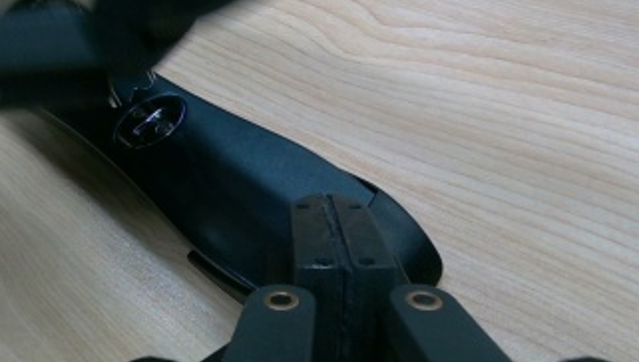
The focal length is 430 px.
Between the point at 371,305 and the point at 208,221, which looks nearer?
the point at 371,305

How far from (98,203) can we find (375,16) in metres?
0.144

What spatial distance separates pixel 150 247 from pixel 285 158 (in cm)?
5.4

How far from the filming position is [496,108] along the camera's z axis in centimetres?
16.1

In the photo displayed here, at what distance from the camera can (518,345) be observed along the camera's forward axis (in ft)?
0.363

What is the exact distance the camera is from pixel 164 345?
11.7 centimetres

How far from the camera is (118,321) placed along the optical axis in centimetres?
12.2

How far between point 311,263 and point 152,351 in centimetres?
7.3

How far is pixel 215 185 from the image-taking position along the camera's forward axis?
13.3 centimetres

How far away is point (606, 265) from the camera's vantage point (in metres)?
0.122

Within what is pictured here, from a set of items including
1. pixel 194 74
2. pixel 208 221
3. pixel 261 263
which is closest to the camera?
pixel 261 263

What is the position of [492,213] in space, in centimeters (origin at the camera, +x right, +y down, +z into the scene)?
(5.2, 1.0, 13.5)

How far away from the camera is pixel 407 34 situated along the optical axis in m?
0.192

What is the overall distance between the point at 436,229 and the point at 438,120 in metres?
0.046

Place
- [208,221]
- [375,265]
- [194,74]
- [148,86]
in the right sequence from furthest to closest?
1. [194,74]
2. [148,86]
3. [208,221]
4. [375,265]

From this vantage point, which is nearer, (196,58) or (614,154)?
(614,154)

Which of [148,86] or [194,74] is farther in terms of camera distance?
[194,74]

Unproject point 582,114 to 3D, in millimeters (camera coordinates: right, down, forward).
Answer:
(90, -23, 156)

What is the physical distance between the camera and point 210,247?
0.416 ft

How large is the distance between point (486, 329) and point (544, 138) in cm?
7.2

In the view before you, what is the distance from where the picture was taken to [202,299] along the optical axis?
12.5 centimetres

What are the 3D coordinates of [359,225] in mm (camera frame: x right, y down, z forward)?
(7, 9, 82)

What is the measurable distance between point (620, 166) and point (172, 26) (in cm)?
13.9
